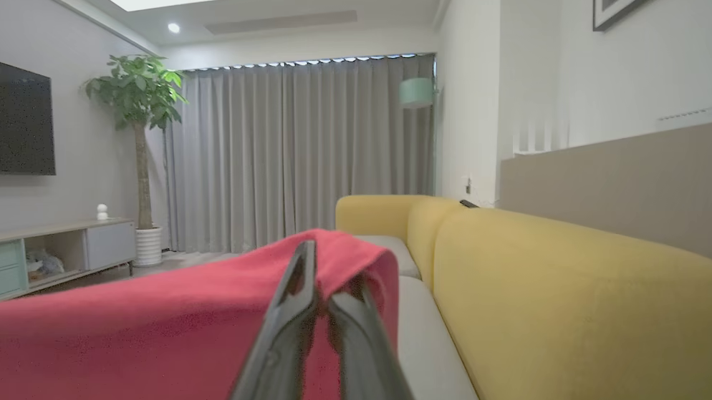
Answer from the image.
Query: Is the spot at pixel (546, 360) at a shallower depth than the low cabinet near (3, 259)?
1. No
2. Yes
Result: 2
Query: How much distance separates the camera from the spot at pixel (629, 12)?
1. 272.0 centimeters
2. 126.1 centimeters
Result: 2
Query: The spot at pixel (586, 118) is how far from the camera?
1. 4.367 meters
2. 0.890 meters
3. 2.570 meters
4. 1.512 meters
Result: 4
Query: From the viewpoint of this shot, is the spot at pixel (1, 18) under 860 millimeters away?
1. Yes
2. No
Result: 2
